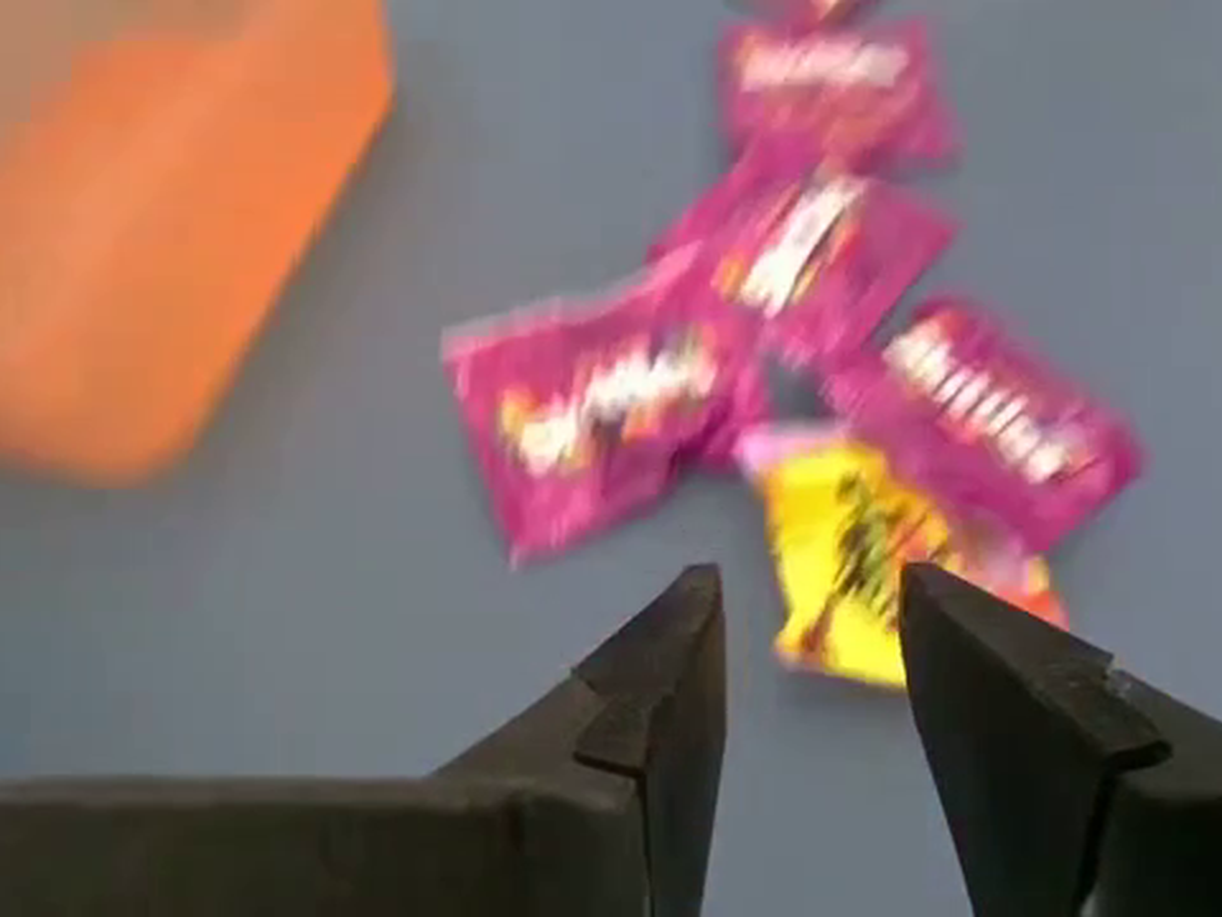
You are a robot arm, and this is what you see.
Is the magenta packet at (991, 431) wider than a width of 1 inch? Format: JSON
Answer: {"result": true}
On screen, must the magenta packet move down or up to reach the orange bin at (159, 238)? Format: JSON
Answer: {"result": "up"}
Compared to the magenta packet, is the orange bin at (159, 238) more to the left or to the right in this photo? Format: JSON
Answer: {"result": "left"}
